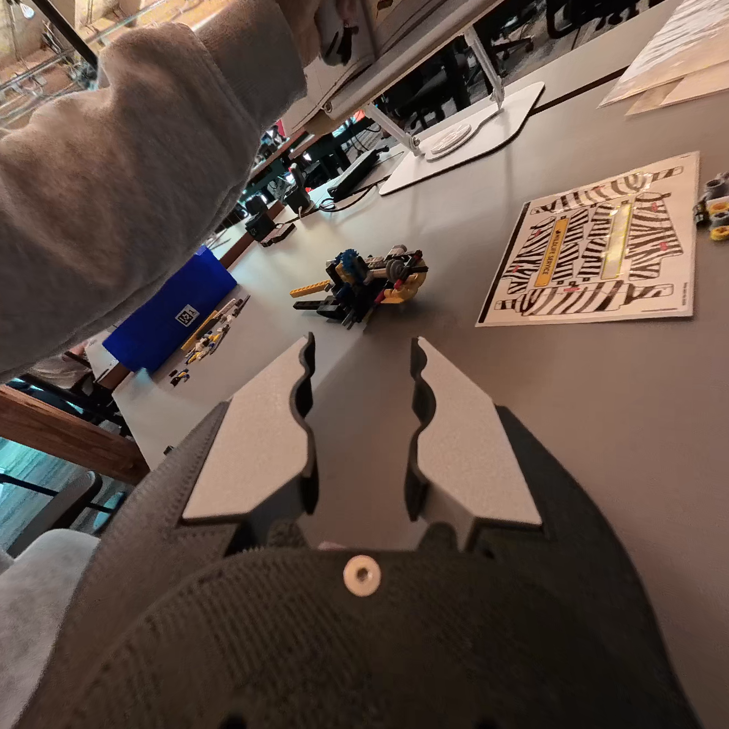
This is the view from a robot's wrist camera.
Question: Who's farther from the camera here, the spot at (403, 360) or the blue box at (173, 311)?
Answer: The blue box at (173, 311).

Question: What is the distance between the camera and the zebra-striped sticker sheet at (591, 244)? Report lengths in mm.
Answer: 204 mm.

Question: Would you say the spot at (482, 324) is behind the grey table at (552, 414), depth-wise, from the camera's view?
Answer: Yes.

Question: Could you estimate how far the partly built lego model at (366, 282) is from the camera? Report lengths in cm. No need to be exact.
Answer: 27 cm.

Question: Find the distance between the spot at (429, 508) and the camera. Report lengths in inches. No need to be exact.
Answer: 3 in.

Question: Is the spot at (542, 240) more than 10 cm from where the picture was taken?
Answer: Yes.

